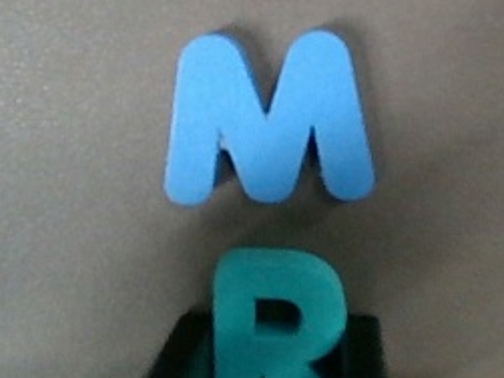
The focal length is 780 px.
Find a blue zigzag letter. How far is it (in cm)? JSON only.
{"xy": [217, 115], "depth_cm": 14.0}
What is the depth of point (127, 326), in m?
0.15
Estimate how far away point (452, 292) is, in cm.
15.3
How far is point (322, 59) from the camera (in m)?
0.14
